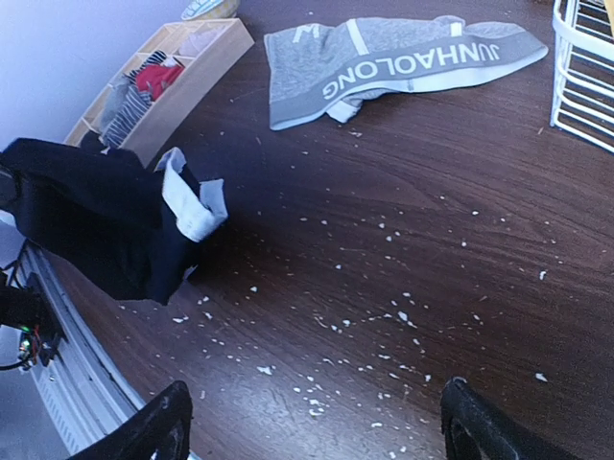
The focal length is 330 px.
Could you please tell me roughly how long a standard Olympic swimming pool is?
A standard Olympic swimming pool is 50 metres long.
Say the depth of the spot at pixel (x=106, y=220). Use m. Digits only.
0.189
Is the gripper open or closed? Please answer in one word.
Open
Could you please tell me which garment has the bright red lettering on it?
The lettering is white, not red.
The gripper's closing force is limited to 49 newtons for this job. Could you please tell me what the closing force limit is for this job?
The closing force limit is 49 newtons.
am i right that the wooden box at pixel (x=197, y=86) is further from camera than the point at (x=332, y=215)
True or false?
True
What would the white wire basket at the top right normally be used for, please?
It is normally used for holding or storing items such as laundry.
